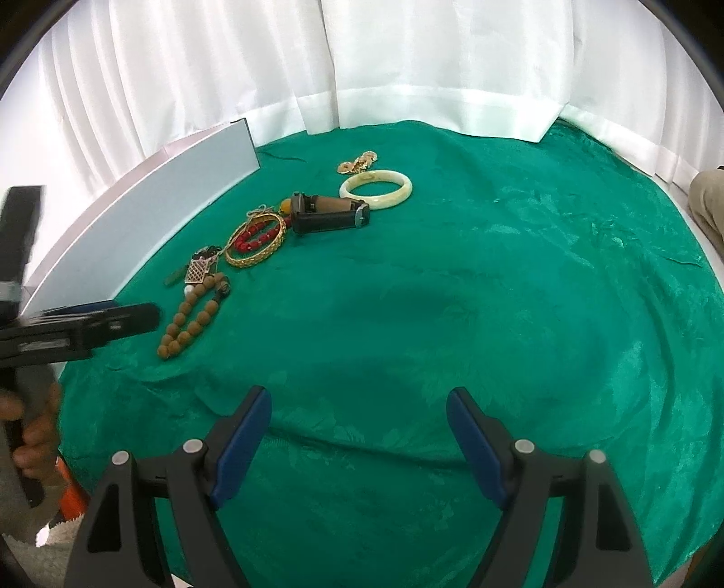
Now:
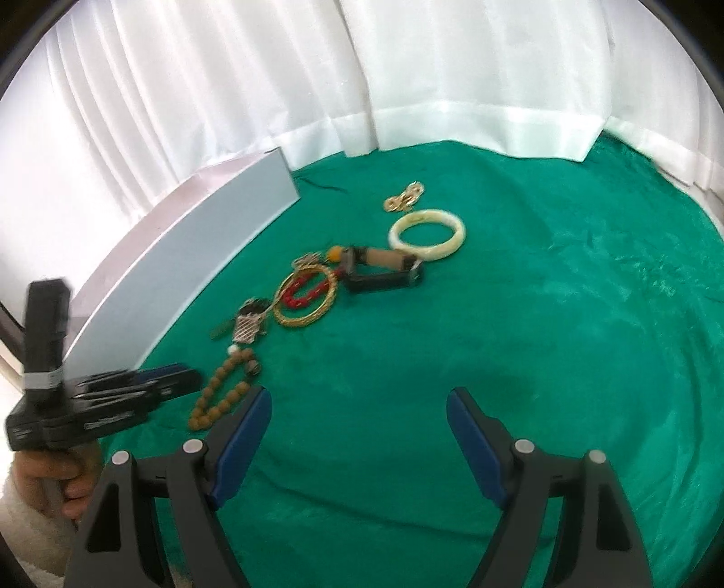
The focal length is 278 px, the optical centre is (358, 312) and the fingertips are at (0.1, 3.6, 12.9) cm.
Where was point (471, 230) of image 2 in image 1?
[419, 186]
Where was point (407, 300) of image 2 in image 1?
[353, 238]
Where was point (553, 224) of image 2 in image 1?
[501, 183]
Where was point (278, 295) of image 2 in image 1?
[231, 241]
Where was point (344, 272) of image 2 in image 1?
[293, 214]
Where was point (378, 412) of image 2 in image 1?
[319, 332]
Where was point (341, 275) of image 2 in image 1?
[291, 219]
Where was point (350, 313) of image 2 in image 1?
[297, 250]
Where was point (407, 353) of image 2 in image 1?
[349, 279]
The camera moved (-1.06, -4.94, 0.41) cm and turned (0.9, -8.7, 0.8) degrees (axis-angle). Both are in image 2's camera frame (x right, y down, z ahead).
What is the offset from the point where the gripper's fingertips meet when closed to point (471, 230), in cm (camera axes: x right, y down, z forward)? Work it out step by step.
In image 1: (419, 186)
Lens distortion: too large to triangulate
Estimated depth ~ 26.0 cm
Right of the camera ~ 11.7 cm
Down from the camera ~ -8.4 cm
Offset = (right, down, depth) - fingertips = (11.7, -8.4, 26.0) - (0.1, 3.6, 12.9) = (11.6, -12.0, 13.1) cm
If I closed now, would that point be between the fingertips? no
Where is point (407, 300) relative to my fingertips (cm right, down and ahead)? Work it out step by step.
In image 1: (353, 238)
Lens distortion: small
Without the rotation = (353, 238) rotated by (-0.9, 8.7, -0.8) degrees = (394, 242)
Shift in y = 242 - 300 = -58 px
Pixels from centre = 242 - 312 = -70 px
Depth = (focal length * move down - pixels from centre * move ahead) / shift = (278 * (-4.94) - (-70) * 0.41) / (-58) = (-1373.32 - (-28.7)) / (-58) = -1344.62 / (-58) = 23.2 cm
Right of the camera = (x - centre x) * depth / focal length = (407 - 358) * 23.2 / 278 = 4.1 cm
Down from the camera = (y - centre y) * depth / focal length = (300 - 312) * 23.2 / 278 = -1.0 cm
Offset = (right, down, depth) - fingertips = (4.1, -1.0, 23.2) - (0.1, 3.6, 12.9) = (4.0, -4.6, 10.3) cm
If I closed now, would that point be between the fingertips? no
